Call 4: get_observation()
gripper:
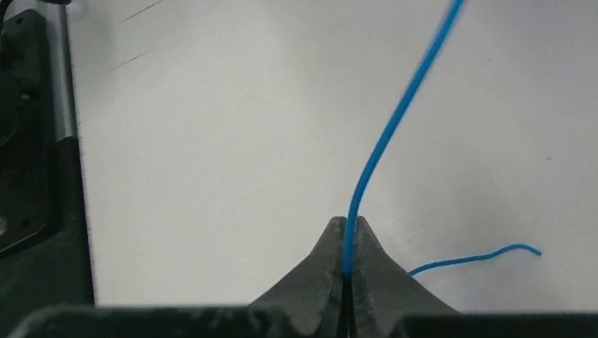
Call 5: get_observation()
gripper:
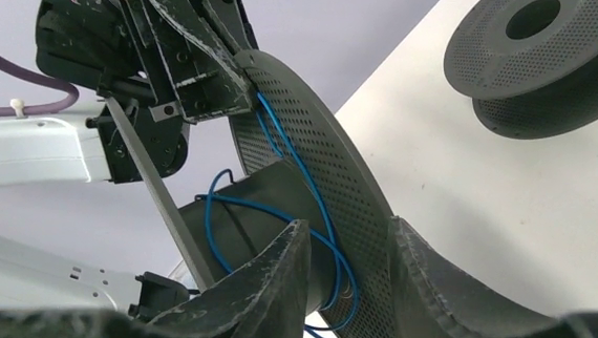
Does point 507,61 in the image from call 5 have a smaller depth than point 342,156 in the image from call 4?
No.

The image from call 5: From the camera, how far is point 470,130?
0.481 meters.

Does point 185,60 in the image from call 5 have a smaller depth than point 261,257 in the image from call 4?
No.

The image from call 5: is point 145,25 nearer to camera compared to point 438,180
Yes.

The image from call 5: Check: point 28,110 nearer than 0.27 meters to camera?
No.

